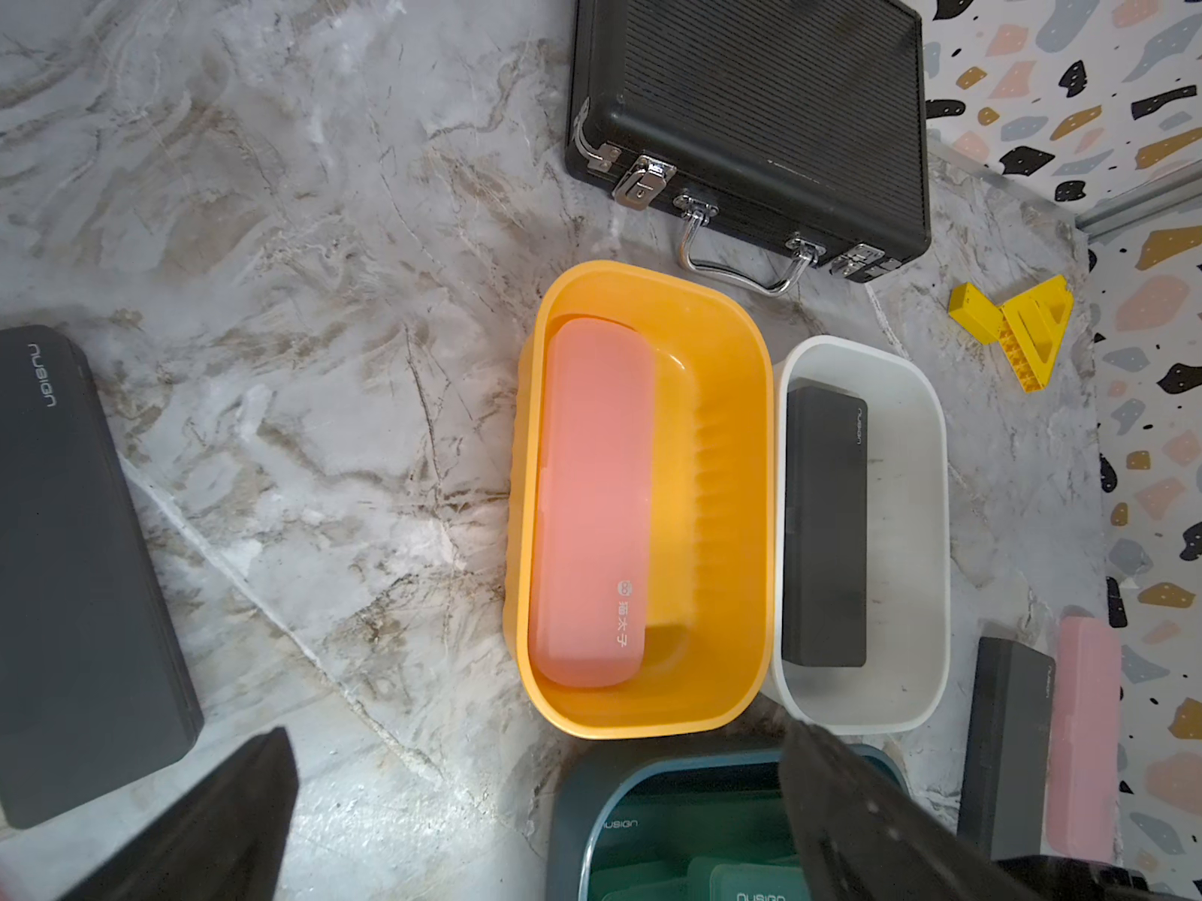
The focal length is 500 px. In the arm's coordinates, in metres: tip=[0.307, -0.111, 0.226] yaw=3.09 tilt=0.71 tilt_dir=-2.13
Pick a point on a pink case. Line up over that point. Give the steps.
Pink case: pixel (599, 380)
Where the gripper would land: (398, 612)
Gap right in the picture ≈ 0.118 m
Gap up in the picture ≈ 0.133 m
Picture right, in the arm's axes = (cos(yaw), sin(yaw)) = (cos(3.09), sin(3.09)) = (-0.999, 0.052)
Picture up, in the arm's axes = (-sin(yaw), cos(yaw)) = (-0.052, -0.999)
Move = gap right * picture right + gap up * picture up = 0.118 * (-0.999, 0.052) + 0.133 * (-0.052, -0.999) = (-0.125, -0.127) m
New position = tip + move = (0.307, -0.111) + (-0.125, -0.127) = (0.182, -0.238) m
Length of the move = sqrt((-0.125)^2 + (-0.127)^2) = 0.178 m
Lined up before moving (within 0.02 m)? 0.178 >= 0.02, so no
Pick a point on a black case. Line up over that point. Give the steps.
Black case: pixel (769, 95)
Where the gripper would land: (398, 612)
Gap right in the picture ≈ 0.229 m
Gap up in the picture ≈ 0.322 m
Picture right, in the arm's axes = (cos(yaw), sin(yaw)) = (cos(3.09), sin(3.09)) = (-0.999, 0.052)
Picture up, in the arm's axes = (-sin(yaw), cos(yaw)) = (-0.052, -0.999)
Move = gap right * picture right + gap up * picture up = 0.229 * (-0.999, 0.052) + 0.322 * (-0.052, -0.999) = (-0.246, -0.310) m
New position = tip + move = (0.307, -0.111) + (-0.246, -0.310) = (0.061, -0.421) m
Length of the move = sqrt((-0.246)^2 + (-0.310)^2) = 0.396 m
Lined up before moving (within 0.02 m)? 0.396 >= 0.02, so no
